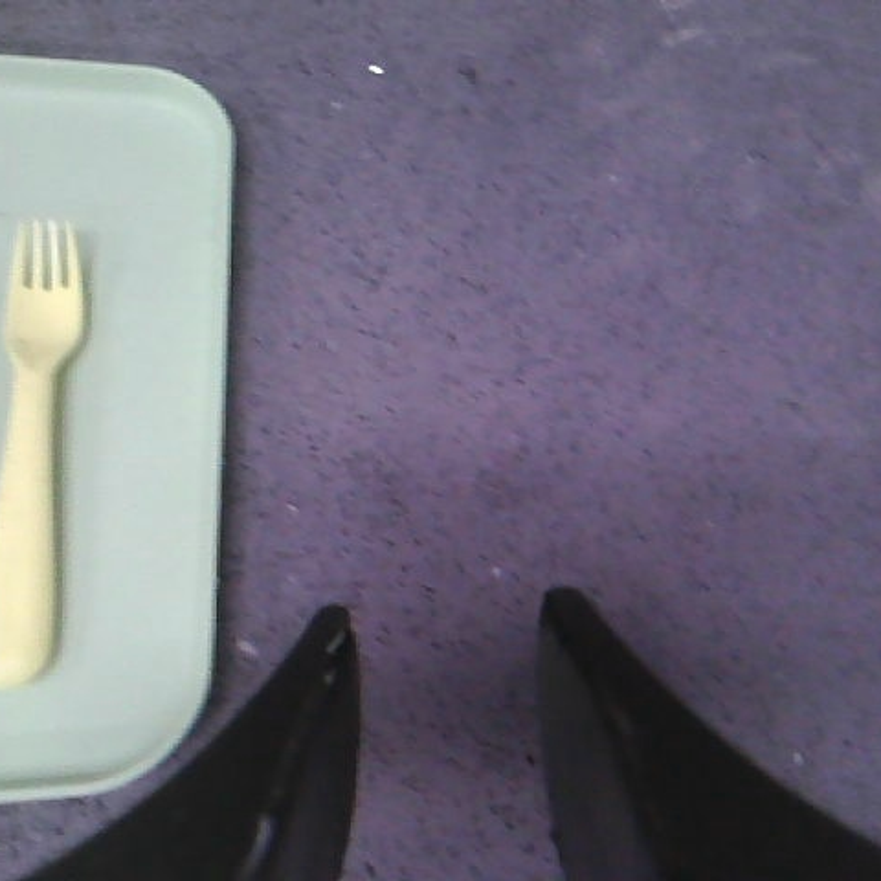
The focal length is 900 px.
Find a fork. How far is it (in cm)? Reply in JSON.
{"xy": [44, 303], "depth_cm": 31.9}
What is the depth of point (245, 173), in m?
0.36
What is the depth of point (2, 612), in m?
0.28
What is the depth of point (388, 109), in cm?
38.6
